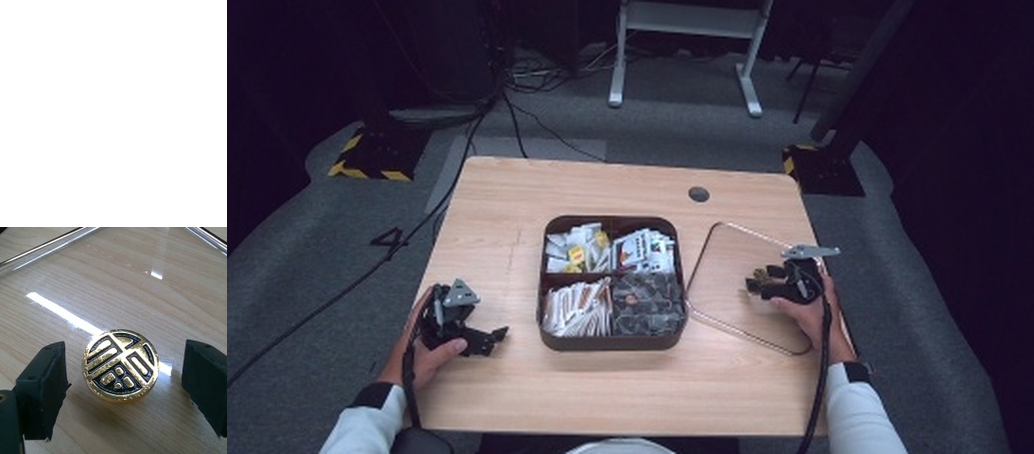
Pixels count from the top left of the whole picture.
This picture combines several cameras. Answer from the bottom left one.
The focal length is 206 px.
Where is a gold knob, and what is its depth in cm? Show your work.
Position in the image: (122, 366)
Endpoints: (81, 365), (158, 365)
Apparent size = 158 - 81 = 77 px
Physical size ≈ 3.7 cm
Depth = focal length × physical size / apparent size = 206 × 3.7 / 77 = 9.9 cm
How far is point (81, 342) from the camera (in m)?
0.127
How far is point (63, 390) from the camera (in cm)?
9.2
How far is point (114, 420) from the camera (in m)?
0.104
